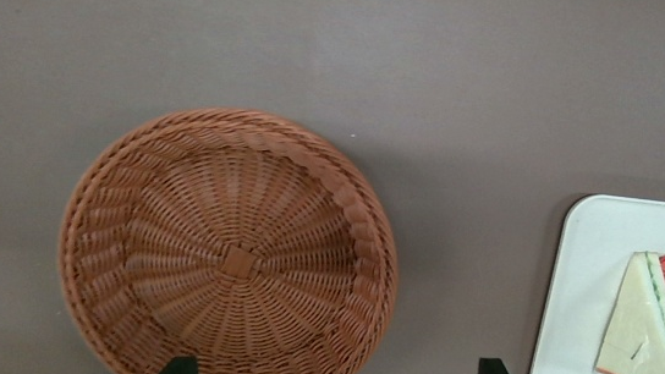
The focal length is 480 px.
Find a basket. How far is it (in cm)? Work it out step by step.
Position in the image: (225, 240)
Edge pixels: (72, 196), (386, 326)
Size in the image = √((386 − 72)² + (326 − 196)²) = 340 px
True size ≈ 28.7 cm
Distance from the camera = focal length × true size ÷ size in the image = 480 × 28.7 ÷ 340 = 40.5 cm
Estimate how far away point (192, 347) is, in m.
0.472
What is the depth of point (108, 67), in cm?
41.7
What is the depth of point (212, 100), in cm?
42.9
